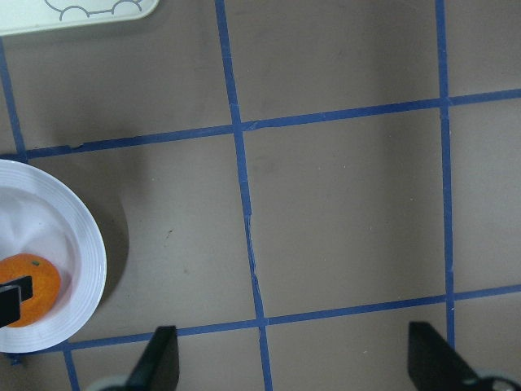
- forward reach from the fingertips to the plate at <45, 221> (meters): 0.278
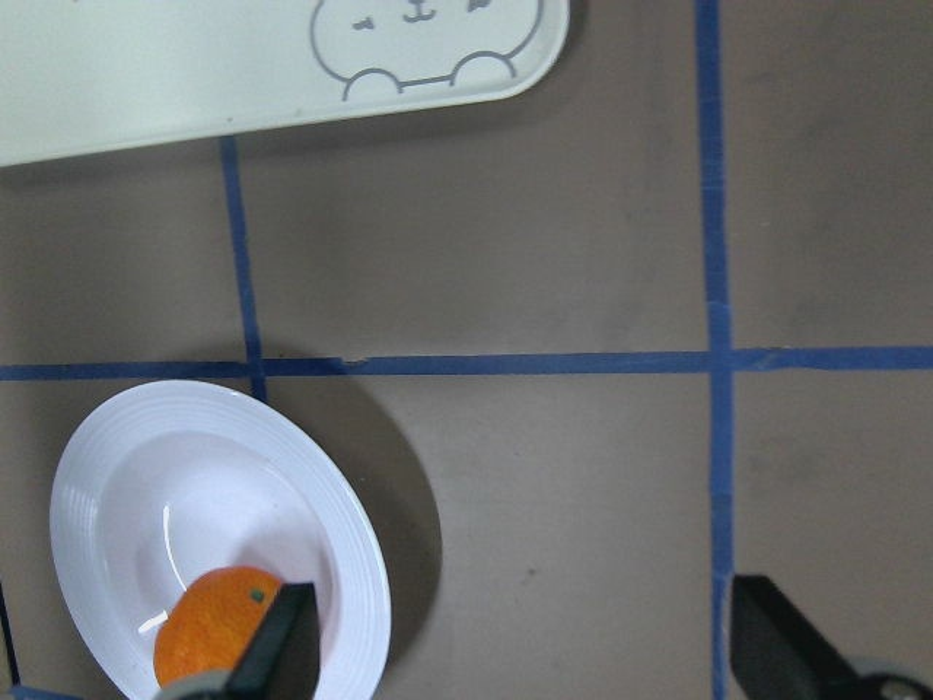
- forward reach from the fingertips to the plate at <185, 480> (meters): 0.234
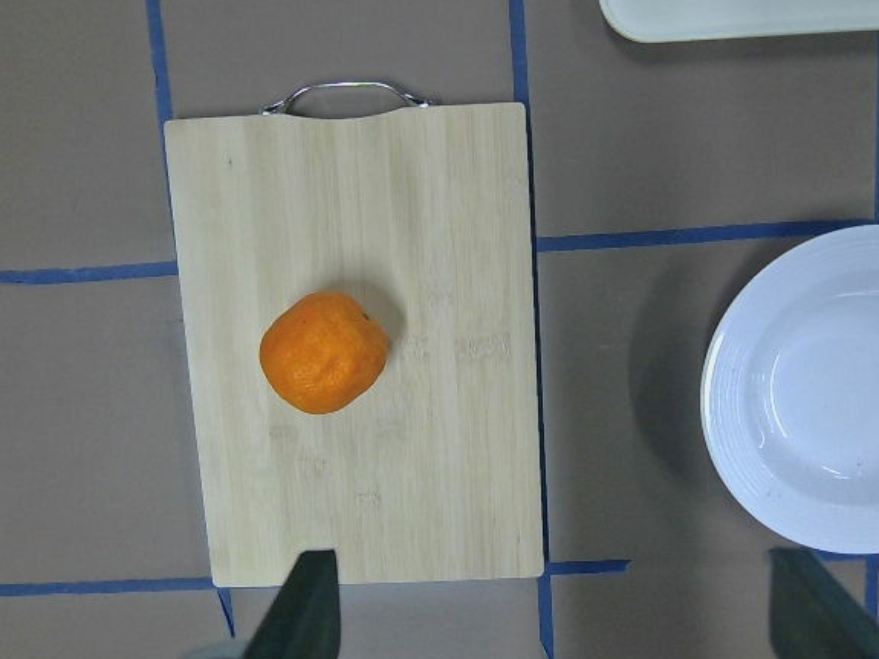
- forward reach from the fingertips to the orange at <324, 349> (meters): 0.258
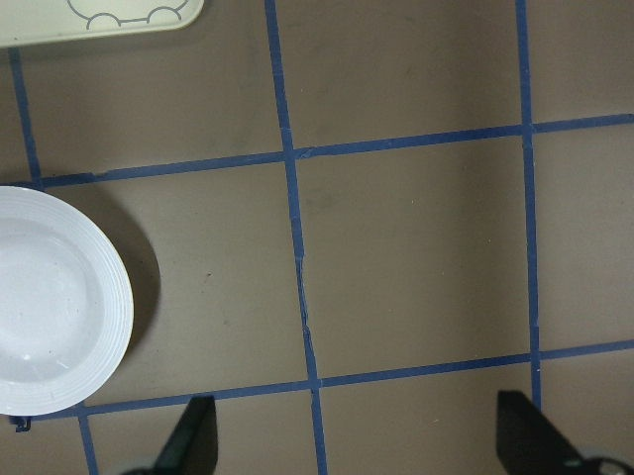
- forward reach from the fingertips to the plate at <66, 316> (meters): 0.296
